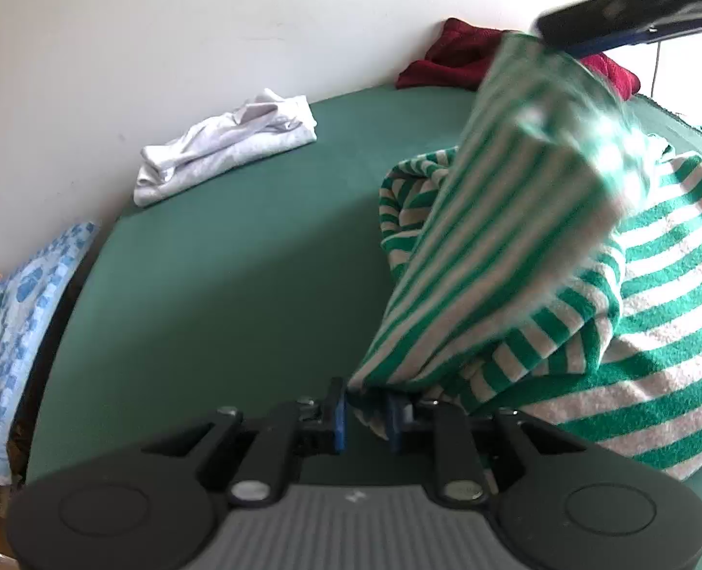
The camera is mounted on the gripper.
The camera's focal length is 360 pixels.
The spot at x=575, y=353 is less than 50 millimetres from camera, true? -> nope
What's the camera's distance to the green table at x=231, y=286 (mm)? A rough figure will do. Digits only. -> 239
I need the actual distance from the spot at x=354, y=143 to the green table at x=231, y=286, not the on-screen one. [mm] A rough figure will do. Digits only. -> 218
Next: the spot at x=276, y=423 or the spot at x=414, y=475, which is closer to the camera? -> spot at x=276, y=423
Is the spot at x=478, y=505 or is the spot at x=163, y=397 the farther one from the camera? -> spot at x=163, y=397
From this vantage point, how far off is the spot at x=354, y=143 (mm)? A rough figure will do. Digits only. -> 368
